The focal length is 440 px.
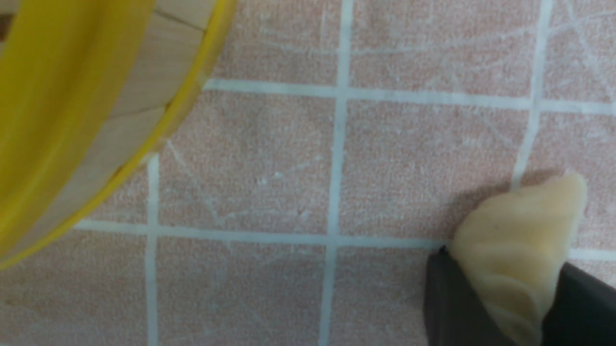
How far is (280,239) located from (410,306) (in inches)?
1.68

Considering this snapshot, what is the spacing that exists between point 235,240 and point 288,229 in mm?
15

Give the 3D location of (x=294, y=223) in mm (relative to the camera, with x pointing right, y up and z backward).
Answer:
(-6, -12, -119)

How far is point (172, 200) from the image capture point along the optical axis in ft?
0.39

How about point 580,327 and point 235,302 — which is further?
point 235,302

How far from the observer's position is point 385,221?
12.0cm

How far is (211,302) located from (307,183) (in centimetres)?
4.4

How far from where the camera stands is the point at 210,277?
122mm

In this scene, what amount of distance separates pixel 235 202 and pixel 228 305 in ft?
0.10

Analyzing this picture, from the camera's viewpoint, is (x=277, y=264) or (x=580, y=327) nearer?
(x=580, y=327)

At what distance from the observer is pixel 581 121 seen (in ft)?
0.38

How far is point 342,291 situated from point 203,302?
0.04m

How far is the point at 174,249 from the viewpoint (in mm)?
120

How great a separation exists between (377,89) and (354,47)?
12 millimetres

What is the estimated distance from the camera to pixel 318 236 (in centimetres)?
12.1

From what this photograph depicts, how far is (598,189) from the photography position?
0.392 ft

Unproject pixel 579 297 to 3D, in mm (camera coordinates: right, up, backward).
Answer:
(63, -28, -105)

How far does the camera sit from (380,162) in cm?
11.6

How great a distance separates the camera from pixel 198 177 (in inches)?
4.56

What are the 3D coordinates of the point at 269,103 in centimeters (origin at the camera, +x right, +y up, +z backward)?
(-1.2, 2.0, -11.2)
